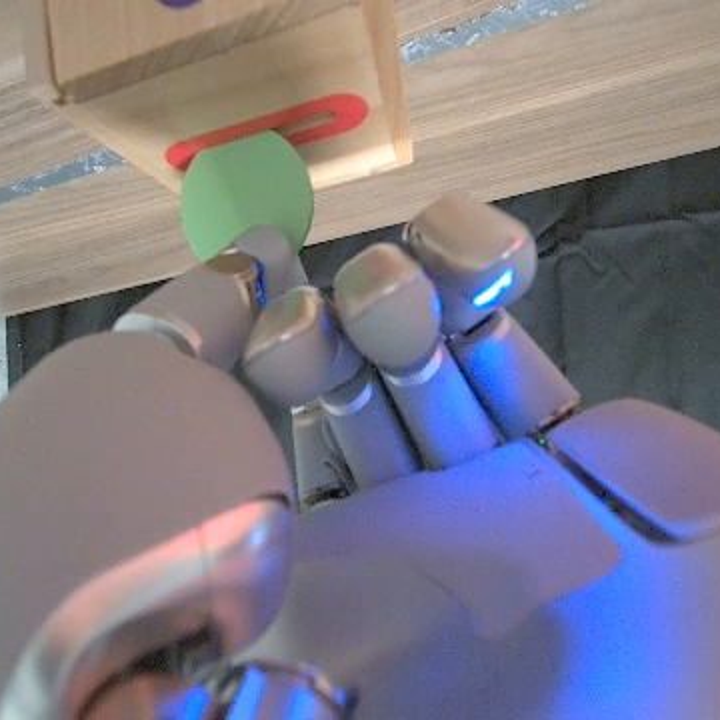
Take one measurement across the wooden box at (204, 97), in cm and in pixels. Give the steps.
Actual size: about 10.2 cm
Edges: (39, 97), (405, 97)
Apparent size = 405 - 39 = 366 px
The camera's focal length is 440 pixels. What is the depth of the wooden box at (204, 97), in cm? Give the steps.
Depth = focal length * actual size / apparent size = 440 * 10.2 / 366 = 12.3 cm
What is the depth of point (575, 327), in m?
0.49
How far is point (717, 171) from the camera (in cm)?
45.5
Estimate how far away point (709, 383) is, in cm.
47.2
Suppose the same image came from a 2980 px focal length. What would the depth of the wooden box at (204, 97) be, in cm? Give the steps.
Depth = focal length * actual size / apparent size = 2980 * 10.2 / 366 = 83.0 cm
